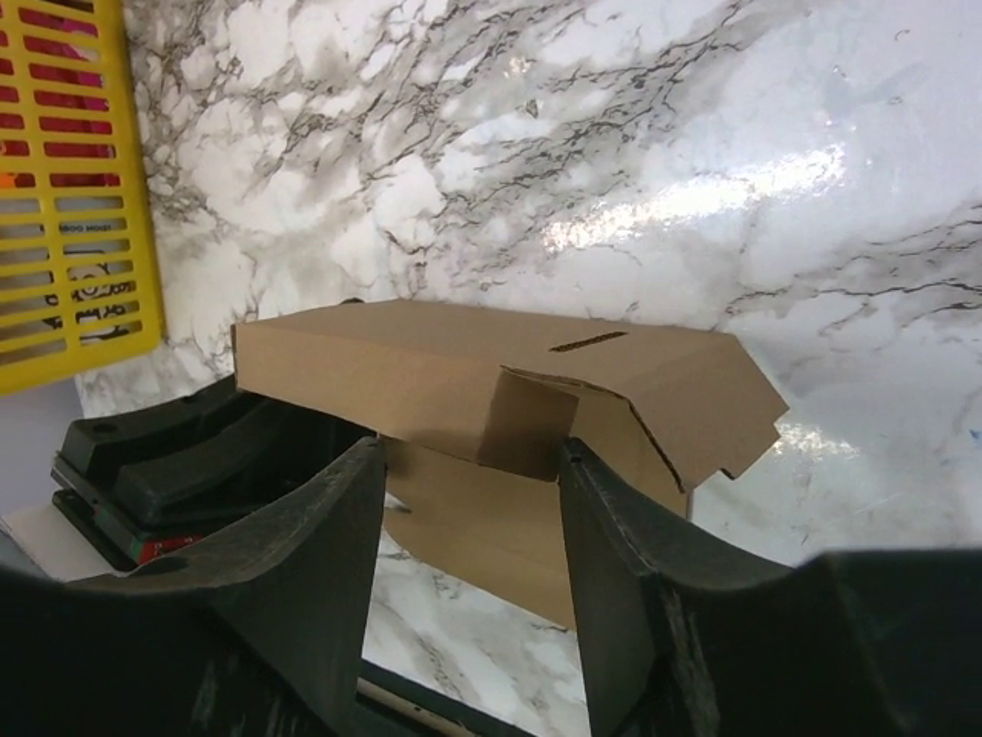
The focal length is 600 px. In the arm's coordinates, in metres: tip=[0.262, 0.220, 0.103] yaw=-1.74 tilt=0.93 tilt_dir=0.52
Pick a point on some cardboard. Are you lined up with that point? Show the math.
Cardboard: pixel (476, 392)
Spot straight below the gripper: (477, 448)
Error right in the picture ≈ -0.001 m
Error up in the picture ≈ 0.014 m
Picture right, in the arm's axes = (cos(yaw), sin(yaw)) = (cos(-1.74), sin(-1.74)) = (-0.168, -0.986)
Picture up, in the arm's axes = (-sin(yaw), cos(yaw)) = (0.986, -0.168)
Move = error right · picture right + error up · picture up = -0.001 · (-0.168, -0.986) + 0.014 · (0.986, -0.168) = (0.014, -0.001) m
Goal = tip + move = (0.262, 0.220) + (0.014, -0.001) = (0.276, 0.219) m
Length of the move = √(0.014² + (-0.001)²) = 0.014 m
Lined up (within 0.02 m)? 0.014 < 0.02, so yes
